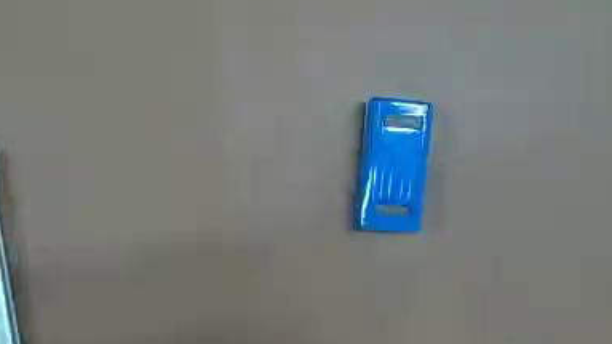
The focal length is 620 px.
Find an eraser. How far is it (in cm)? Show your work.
Pixel: (395, 162)
Opposite edges: (386, 232), (401, 99)
Apparent size = sqrt((401 - 386)^2 + (232 - 99)^2) = 134 px
True size ≈ 11.0 cm
Depth = focal length * true size / apparent size = 620 * 11.0 / 134 = 50.9 cm
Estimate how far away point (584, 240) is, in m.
0.551
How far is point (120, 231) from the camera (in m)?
0.547
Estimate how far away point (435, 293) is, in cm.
55.7
